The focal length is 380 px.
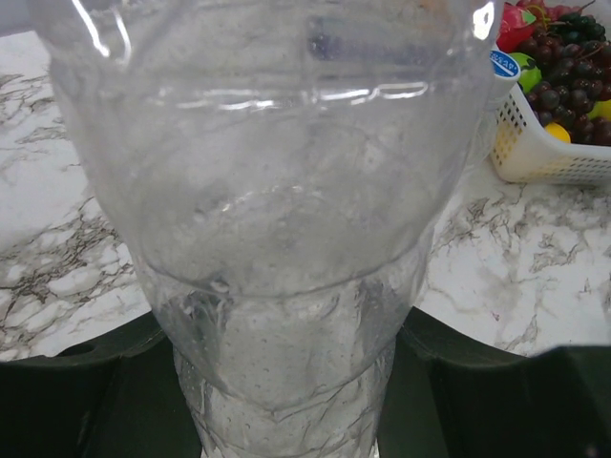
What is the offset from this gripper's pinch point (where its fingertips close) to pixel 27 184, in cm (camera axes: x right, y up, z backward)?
(-26.3, 6.6, -20.5)

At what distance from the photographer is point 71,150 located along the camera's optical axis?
381mm

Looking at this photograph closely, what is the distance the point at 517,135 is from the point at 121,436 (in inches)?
17.82

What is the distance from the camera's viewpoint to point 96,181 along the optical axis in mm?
363

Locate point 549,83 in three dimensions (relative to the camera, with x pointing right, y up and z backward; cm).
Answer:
(28.6, 17.8, -43.8)

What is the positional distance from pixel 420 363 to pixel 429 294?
1.069ft

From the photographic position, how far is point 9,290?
0.305m

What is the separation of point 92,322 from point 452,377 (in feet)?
1.070

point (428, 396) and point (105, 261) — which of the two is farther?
point (105, 261)

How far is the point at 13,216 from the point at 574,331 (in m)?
0.563

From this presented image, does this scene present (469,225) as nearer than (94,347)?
No

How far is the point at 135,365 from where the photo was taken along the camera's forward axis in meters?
0.073

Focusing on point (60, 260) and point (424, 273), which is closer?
point (60, 260)

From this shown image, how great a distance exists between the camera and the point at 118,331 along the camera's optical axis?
89mm

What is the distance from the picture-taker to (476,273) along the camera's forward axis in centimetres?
40.2

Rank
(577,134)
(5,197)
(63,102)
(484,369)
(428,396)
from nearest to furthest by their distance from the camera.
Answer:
(484,369) → (428,396) → (5,197) → (63,102) → (577,134)

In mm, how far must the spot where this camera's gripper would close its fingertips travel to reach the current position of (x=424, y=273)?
273

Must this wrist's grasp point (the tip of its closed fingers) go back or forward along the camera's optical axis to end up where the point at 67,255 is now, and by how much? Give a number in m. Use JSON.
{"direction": "forward", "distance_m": 0.180}

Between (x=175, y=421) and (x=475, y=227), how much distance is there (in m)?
0.412

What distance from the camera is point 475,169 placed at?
0.482 m

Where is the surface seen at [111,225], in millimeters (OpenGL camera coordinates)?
(-185, 7, -350)

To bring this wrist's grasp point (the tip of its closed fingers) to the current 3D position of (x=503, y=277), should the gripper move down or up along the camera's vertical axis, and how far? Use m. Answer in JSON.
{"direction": "down", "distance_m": 0.029}

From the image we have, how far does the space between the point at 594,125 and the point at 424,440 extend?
0.544 meters

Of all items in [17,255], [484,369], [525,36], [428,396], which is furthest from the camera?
[525,36]

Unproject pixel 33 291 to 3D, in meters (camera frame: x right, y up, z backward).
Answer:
(-0.229, -0.048, -0.309)

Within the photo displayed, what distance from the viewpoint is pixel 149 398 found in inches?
3.09

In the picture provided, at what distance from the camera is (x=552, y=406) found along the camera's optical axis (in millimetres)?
37
